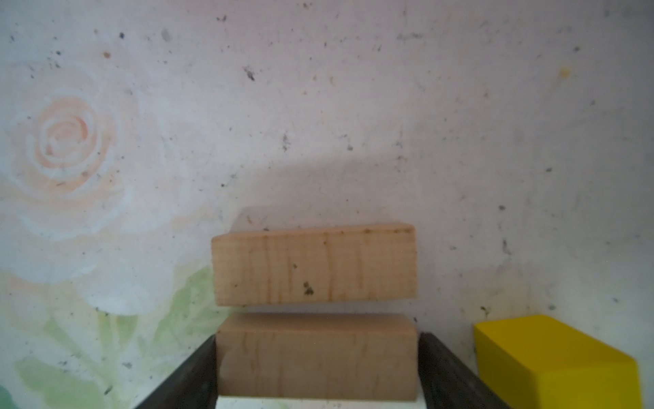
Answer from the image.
<question>If I want the fingers aimed exactly at the tan plank at [348, 263], how do I shift them without going forward? Report lengths in millimeters. Answer in JSON. Use signs: + is right and up.</question>
<answer>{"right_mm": 11, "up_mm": 36}</answer>
<question>Need the left-right offset of the yellow cube wrt the fingertips. Report lengths in millimeters. Answer in JSON. Count right as positive.</question>
<answer>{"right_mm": 69}</answer>
